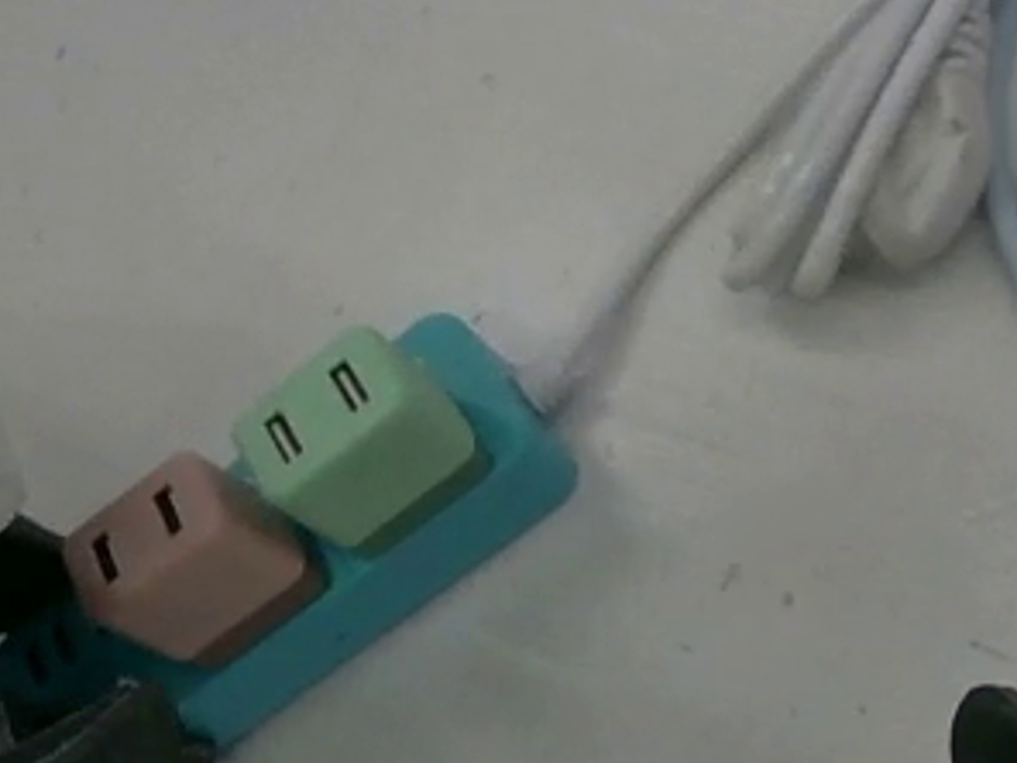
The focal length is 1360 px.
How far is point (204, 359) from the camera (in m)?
0.402
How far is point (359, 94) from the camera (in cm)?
39.9
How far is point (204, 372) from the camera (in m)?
0.401
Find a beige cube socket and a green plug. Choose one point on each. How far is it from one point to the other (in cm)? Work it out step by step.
Beige cube socket: pixel (187, 561), depth ≈ 29.7 cm
Green plug: pixel (355, 448), depth ≈ 28.9 cm
Gap in the image plane ≈ 4.5 cm
Depth gap = 29.7 − 28.9 = 0.8 cm
Distance = √(gap in the image plane² + depth gap²) = √(4.5² + 0.8²) = 4.6 cm
